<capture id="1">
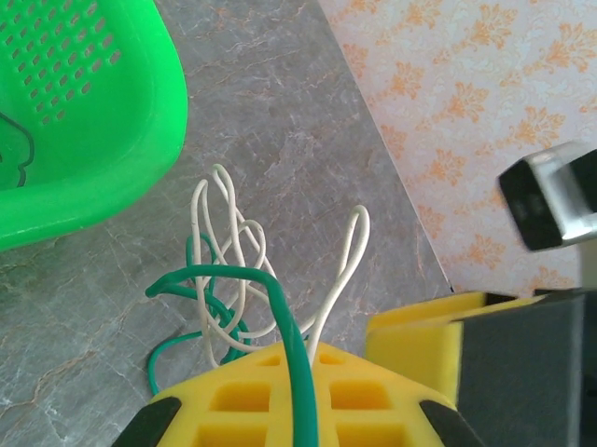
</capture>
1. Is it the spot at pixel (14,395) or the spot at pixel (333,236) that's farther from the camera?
The spot at pixel (333,236), by depth.
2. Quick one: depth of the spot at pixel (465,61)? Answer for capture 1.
That's 49.1 centimeters.
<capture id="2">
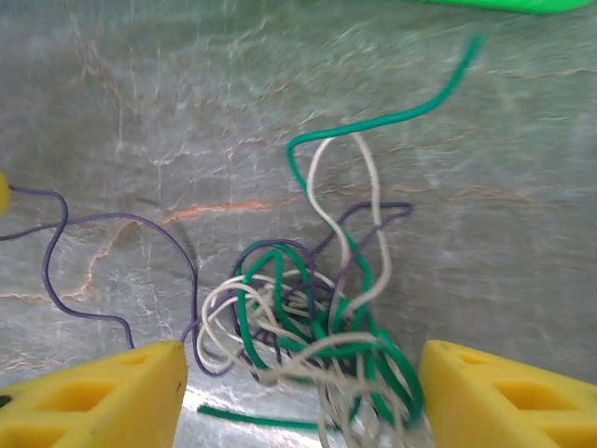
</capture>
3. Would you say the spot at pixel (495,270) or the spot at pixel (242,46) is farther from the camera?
the spot at pixel (242,46)
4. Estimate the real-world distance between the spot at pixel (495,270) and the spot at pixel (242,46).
Somewhere around 15.9 centimeters.
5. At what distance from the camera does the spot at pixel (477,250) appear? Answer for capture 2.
Approximately 14.9 centimeters.
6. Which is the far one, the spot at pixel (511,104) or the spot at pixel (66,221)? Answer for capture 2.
The spot at pixel (66,221) sits farther back.
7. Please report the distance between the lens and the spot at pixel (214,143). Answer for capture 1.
Roughly 28.4 centimeters.
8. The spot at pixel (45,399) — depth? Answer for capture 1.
It's 16.6 centimeters away.
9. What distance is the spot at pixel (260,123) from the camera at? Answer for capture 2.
It's about 17.8 centimeters away.
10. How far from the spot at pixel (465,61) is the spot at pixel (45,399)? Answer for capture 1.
That's roughly 56.1 centimeters.
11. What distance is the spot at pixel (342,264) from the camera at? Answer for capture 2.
Approximately 15.9 centimeters.
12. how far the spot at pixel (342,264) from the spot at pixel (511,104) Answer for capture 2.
Approximately 10.0 centimeters.
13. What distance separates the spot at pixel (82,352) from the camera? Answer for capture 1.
About 18.2 centimeters.
